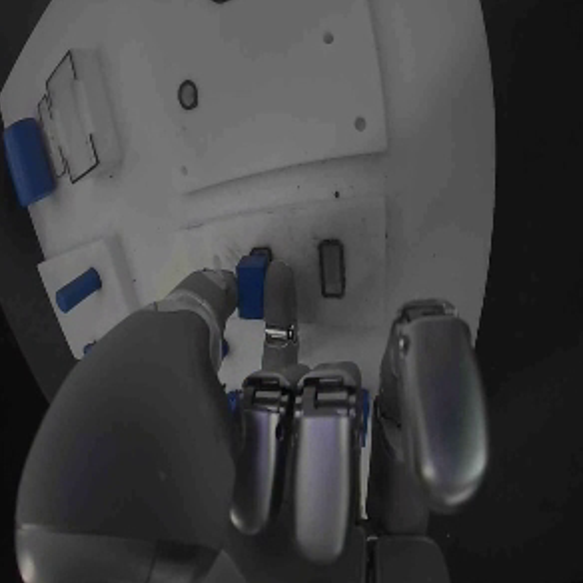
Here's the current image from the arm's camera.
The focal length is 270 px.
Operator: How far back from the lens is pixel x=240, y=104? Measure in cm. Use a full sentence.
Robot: Looking through the camera, pixel x=240, y=104 is about 11.7 centimeters away.
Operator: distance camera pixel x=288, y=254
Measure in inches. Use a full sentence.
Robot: In this image, the depth of pixel x=288, y=254 is roughly 5.5 inches.
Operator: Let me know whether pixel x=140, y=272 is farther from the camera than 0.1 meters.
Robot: Yep.
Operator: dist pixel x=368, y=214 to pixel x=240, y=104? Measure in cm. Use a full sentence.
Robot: The distance of pixel x=368, y=214 from pixel x=240, y=104 is about 7.0 centimeters.
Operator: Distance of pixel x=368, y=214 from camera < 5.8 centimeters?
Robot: Nope.
